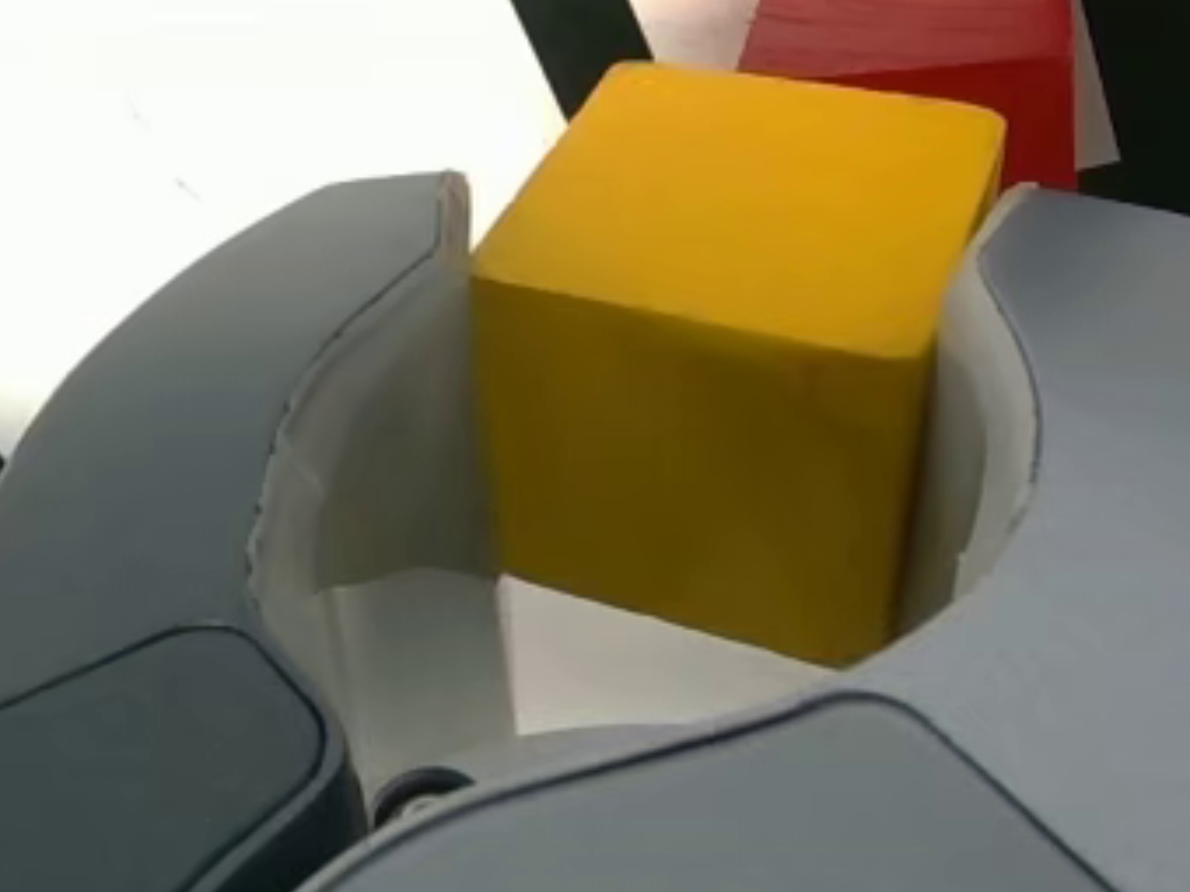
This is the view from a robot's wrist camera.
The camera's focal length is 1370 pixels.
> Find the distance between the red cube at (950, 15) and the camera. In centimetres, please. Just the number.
17.1
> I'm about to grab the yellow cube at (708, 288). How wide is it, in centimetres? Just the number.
3.5
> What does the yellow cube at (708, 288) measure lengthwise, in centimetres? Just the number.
4.9
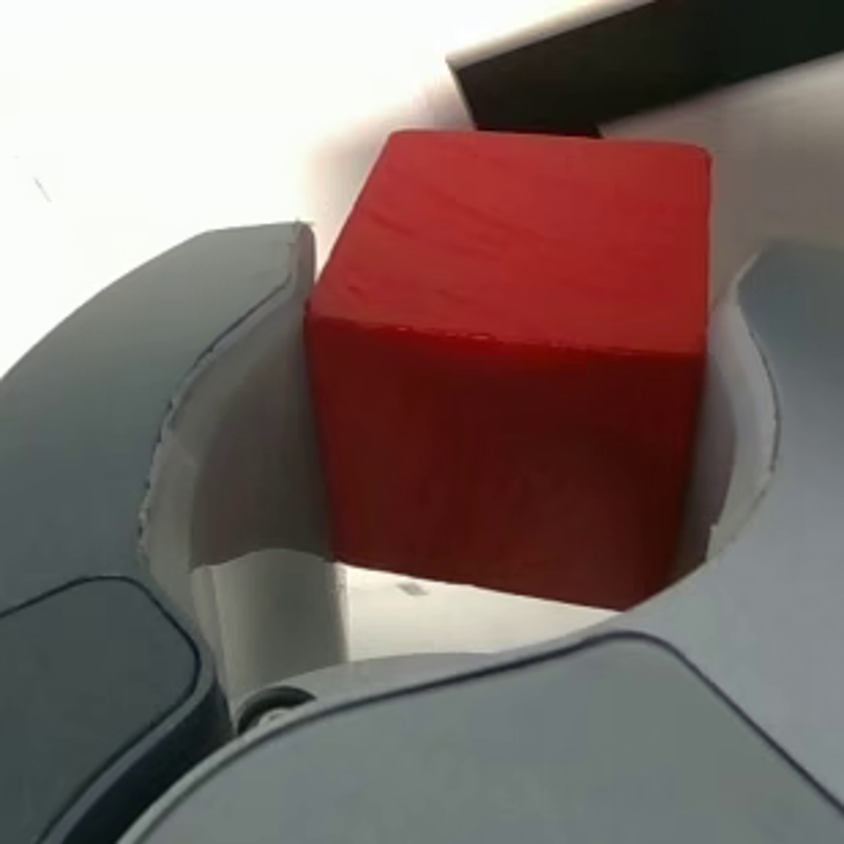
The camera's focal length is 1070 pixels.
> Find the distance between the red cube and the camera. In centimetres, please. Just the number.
10.5
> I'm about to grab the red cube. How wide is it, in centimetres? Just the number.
3.7
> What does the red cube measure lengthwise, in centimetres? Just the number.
5.3
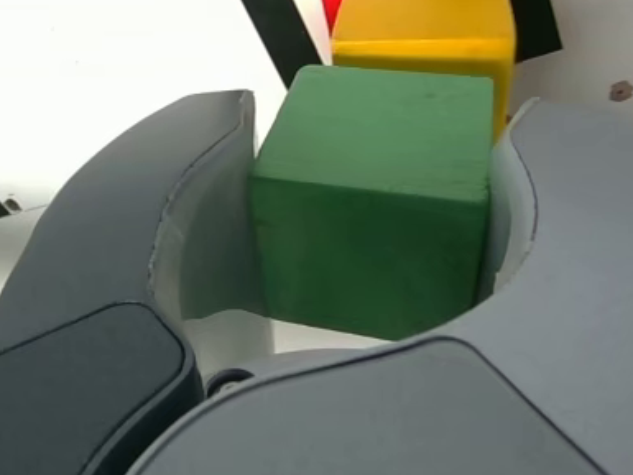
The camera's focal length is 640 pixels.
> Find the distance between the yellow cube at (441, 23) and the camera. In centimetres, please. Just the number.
14.6
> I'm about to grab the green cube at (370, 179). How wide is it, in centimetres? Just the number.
3.7
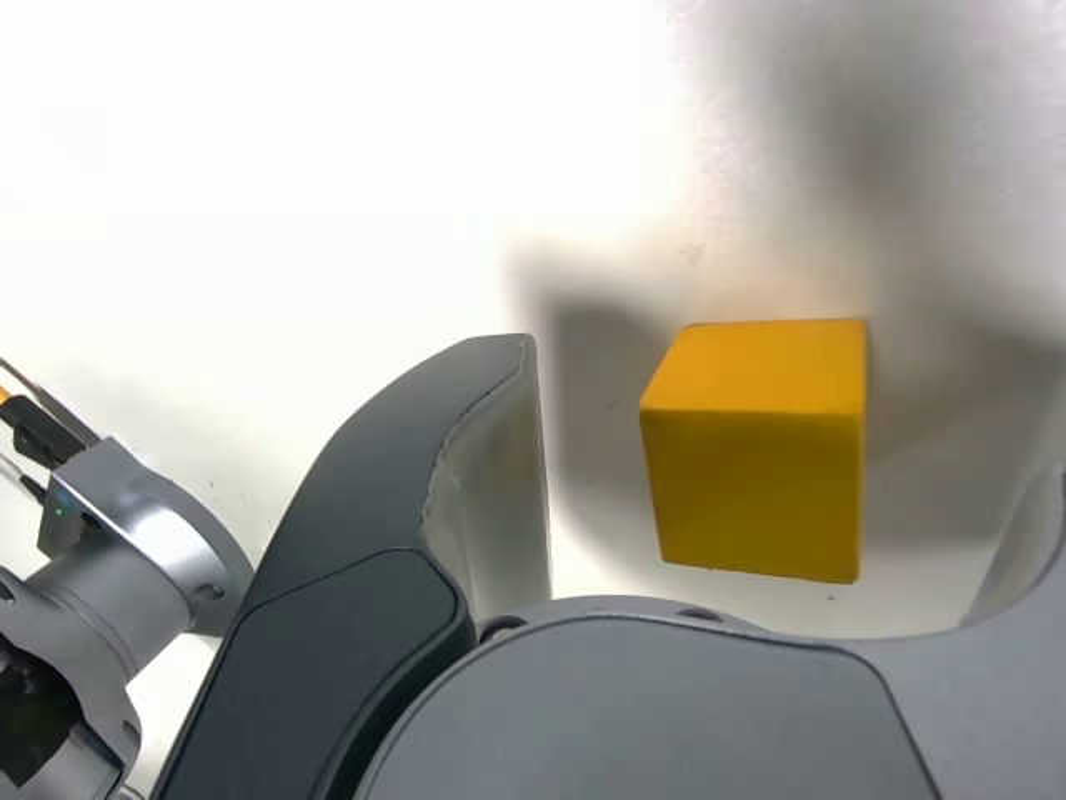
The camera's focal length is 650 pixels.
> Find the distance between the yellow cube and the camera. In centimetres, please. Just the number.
11.6
